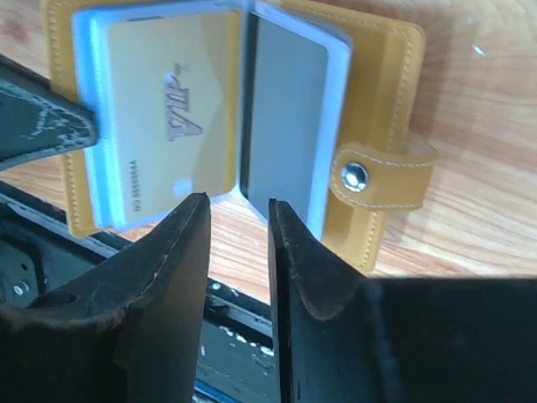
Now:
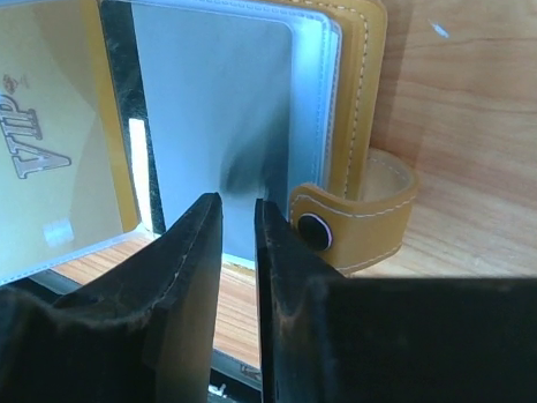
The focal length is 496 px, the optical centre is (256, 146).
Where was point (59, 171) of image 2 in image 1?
[193, 138]
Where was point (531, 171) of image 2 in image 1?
[535, 146]
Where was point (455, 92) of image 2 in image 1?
[486, 91]
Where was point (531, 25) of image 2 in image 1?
[536, 48]
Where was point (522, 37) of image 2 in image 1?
[530, 55]
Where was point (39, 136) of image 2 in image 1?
[186, 109]
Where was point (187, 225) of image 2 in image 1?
on the gripper
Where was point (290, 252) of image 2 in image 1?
on the gripper
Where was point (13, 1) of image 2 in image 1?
[191, 18]
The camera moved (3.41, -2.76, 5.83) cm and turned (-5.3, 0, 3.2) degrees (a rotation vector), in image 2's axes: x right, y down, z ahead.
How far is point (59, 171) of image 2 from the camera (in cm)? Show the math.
Same point in image 1: (193, 138)
Lens distortion: small
Without the rotation = (193, 138) rotated by (5.3, 0, -3.2) degrees = (191, 95)
Parallax in x = 191 - 59 = 132 px
Pixels from centre = 191 - 256 = -65 px
Depth = (focal length * move right - pixels from centre * move ahead) / parallax = (496 * 3.41 - (-65) * 5.83) / 132 = (1691.36 - (-378.95)) / 132 = 2070.31 / 132 = 15.7 cm
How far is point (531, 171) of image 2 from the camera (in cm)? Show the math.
Same point in image 1: (535, 146)
Lens distortion: small
Without the rotation = (535, 146) rotated by (5.3, 0, -3.2) degrees = (535, 84)
Parallax in y = 84 - 171 = -87 px
Pixels from centre = 84 - 146 = -62 px
Depth = (focal length * move down - pixels from centre * move ahead) / parallax = (496 * (-2.76) - (-62) * 5.83) / (-87) = (-1368.96 - (-361.46)) / (-87) = -1007.5 / (-87) = 11.6 cm
